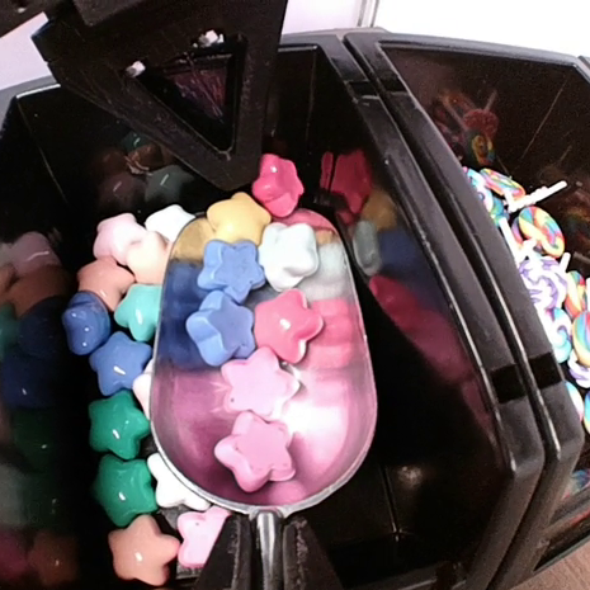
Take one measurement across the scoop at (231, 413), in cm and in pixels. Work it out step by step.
Actual span ≈ 5.6 cm
Endpoints: (152, 421), (375, 401)
Span in the image = √((375 - 152)² + (421 - 401)²) = 224 px
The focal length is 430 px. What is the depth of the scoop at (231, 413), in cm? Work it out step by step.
Depth = focal length · actual span / span in the image = 430 · 5.6 / 224 = 10.8 cm
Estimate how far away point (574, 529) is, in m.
0.086
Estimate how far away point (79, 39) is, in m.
0.084
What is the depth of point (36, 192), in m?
0.130
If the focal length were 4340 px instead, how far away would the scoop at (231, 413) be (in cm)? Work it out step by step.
Depth = focal length · actual span / span in the image = 4340 · 5.6 / 224 = 108.5 cm
